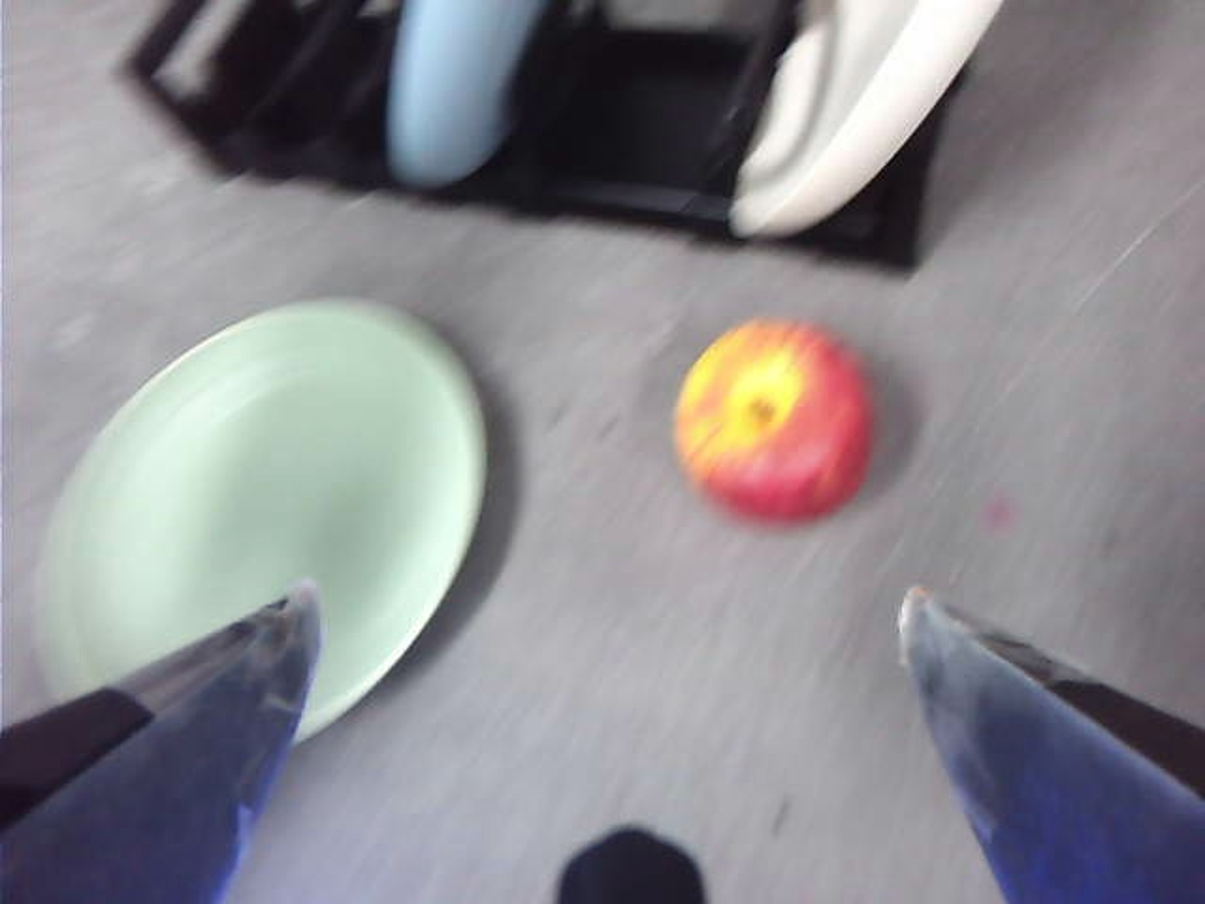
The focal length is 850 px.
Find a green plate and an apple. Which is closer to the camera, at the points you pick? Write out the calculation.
Green plate: at (311, 443), depth ≈ 40.2 cm
Apple: at (772, 419), depth ≈ 28.8 cm
Comparison: 28.8 < 40.2
Answer: apple
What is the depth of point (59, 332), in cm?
47.5
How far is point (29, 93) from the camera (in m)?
0.58
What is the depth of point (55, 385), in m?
0.46
